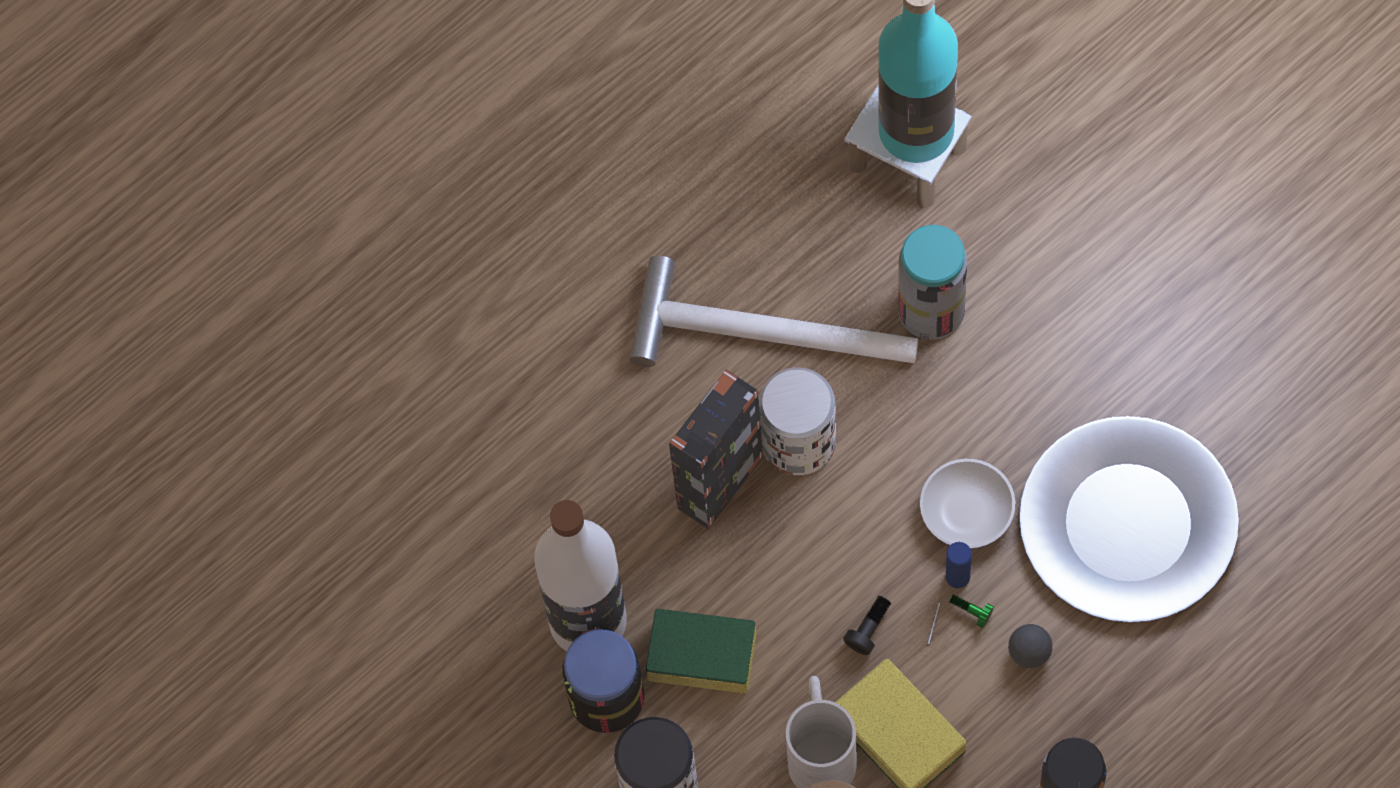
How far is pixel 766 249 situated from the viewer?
4263mm

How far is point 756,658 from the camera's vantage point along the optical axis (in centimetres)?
410.6

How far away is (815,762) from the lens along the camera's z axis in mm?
4061

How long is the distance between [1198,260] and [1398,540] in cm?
35.0

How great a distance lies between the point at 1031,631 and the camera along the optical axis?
4062mm

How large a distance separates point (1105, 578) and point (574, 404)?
0.554 m

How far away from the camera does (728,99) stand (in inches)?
170.29

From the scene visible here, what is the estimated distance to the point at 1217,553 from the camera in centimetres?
411.2

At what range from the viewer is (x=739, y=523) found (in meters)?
4.157

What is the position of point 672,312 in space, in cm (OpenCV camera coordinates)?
(-2.7, -8.1, 421.5)

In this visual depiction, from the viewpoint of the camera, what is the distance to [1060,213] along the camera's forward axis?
13.991 ft

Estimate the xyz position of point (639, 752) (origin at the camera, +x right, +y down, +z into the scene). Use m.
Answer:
(-0.057, 0.335, 3.962)

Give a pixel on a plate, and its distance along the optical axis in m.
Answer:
(1129, 519), 4.138 m

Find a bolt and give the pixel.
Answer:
(973, 609)

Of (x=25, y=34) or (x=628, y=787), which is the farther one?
(x=25, y=34)

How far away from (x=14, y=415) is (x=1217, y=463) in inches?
47.04

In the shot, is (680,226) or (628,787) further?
(680,226)

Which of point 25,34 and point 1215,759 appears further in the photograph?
point 25,34

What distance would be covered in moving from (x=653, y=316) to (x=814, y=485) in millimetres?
235
